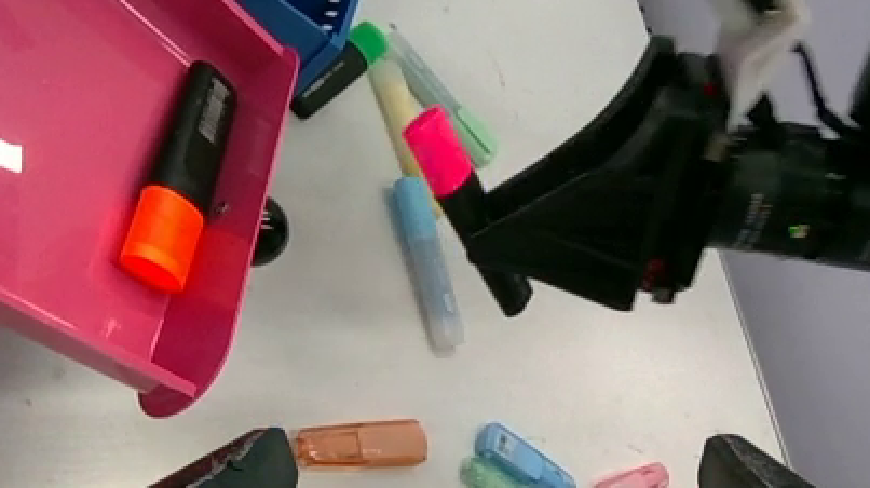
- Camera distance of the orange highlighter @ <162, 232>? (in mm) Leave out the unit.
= 310
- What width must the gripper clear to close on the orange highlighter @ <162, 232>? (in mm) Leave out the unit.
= 24
